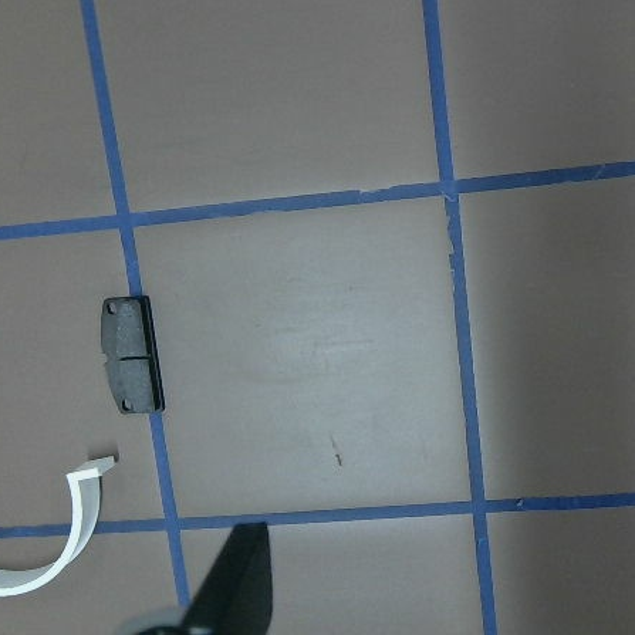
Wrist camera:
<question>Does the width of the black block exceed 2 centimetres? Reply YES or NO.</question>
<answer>YES</answer>
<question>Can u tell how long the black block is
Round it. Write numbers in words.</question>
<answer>nine centimetres</answer>
